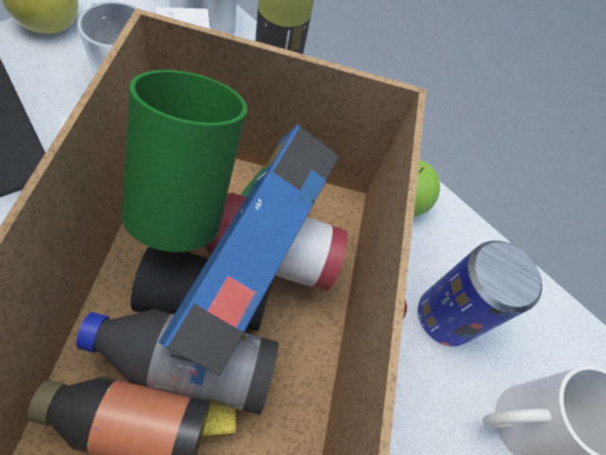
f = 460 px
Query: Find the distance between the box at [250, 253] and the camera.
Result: Roughly 33.2 centimeters.
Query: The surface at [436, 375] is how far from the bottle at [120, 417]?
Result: Roughly 29.5 centimeters.
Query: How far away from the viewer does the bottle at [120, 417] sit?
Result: Roughly 32.3 centimeters.
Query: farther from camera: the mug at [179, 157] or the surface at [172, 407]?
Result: The surface at [172, 407].
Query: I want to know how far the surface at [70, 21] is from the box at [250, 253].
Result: Roughly 44.1 centimeters.
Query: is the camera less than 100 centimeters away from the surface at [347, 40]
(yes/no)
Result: No.
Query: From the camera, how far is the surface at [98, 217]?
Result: Roughly 41.1 centimeters.
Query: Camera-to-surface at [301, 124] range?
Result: Roughly 46.4 centimeters.
